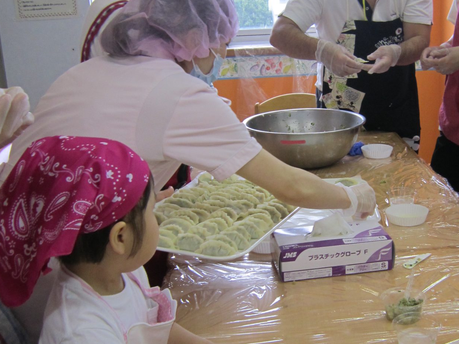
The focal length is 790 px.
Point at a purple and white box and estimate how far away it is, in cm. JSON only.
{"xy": [331, 252], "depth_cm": 163.1}
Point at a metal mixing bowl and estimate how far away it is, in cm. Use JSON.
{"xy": [306, 135], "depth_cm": 225.1}
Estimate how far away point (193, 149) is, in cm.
151.5
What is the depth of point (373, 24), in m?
2.73
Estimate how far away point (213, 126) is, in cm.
150.7
